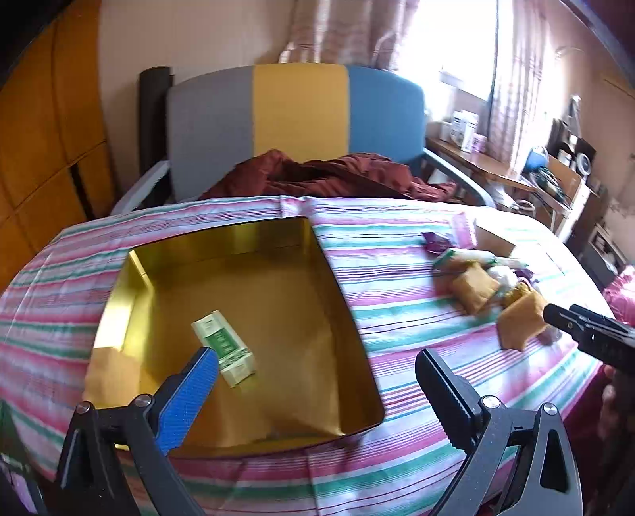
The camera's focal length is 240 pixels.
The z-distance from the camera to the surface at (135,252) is 289 millimetres.
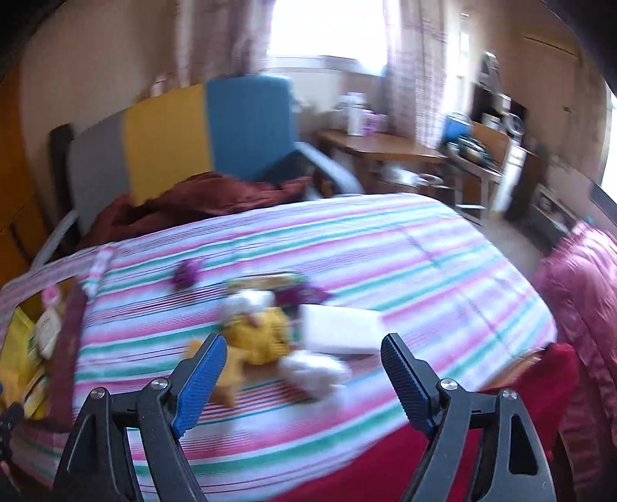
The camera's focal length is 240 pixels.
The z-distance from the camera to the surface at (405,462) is 155 millimetres.
